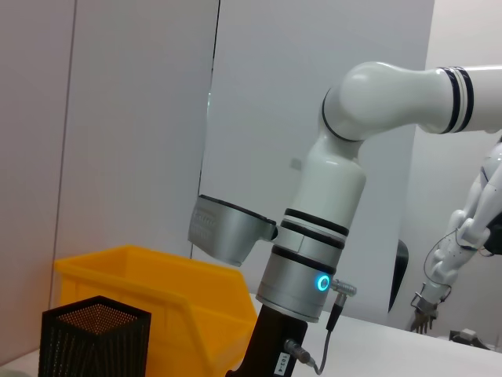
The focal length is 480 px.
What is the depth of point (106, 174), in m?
0.68
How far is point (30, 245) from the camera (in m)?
0.56
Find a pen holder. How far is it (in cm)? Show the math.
Position in the image: (94, 338)
Opposite edges: (41, 336), (149, 336)
Size in pixels = 149 − 41 = 108 px
True size ≈ 9.6 cm
Distance = focal length × true size ÷ size in pixels = 480 × 9.6 ÷ 108 = 42.7 cm
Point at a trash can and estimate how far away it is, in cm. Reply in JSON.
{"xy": [157, 290], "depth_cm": 51.1}
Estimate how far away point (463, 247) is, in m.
1.87
